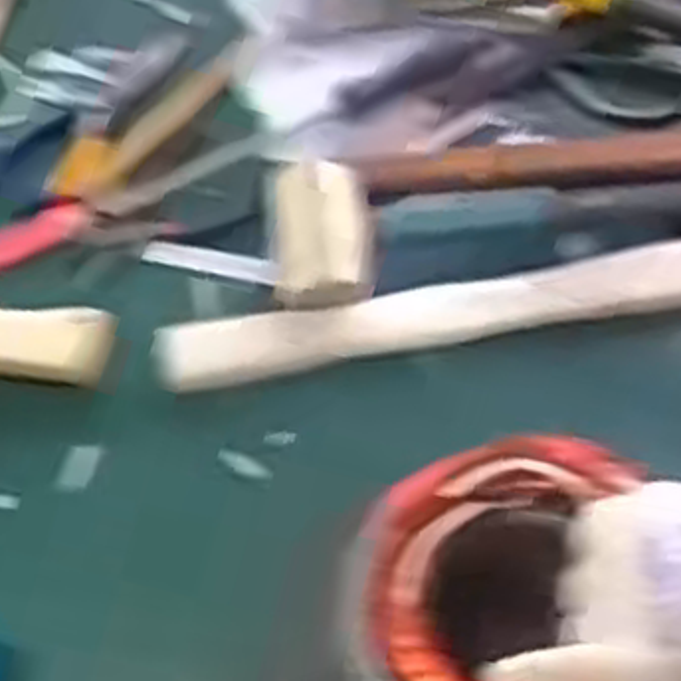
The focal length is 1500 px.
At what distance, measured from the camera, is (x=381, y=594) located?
1.991 feet

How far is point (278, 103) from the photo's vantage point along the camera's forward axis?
922mm

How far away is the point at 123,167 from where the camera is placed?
0.911 m

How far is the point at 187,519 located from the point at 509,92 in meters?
0.329

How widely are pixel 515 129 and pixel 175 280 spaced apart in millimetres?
226

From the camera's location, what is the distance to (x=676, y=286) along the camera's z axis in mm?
857

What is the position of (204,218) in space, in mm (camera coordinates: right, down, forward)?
(-81, -72, 893)

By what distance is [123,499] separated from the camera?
81.9 centimetres

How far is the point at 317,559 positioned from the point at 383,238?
0.185m

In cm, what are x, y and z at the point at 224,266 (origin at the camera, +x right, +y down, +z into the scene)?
(-6.8, -4.3, 88.1)

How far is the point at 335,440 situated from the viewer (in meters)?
0.834

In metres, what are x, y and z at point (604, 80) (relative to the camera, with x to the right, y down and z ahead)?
(0.162, -0.160, 0.934)

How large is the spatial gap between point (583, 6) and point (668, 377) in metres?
0.247

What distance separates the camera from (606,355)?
2.808ft

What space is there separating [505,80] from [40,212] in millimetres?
294

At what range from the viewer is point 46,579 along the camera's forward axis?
2.649 feet

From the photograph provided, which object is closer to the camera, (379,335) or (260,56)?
(379,335)

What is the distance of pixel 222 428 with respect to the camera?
828 mm

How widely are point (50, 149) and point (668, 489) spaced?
1.582 ft

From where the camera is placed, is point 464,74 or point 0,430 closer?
point 0,430

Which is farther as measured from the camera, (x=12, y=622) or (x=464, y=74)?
(x=464, y=74)
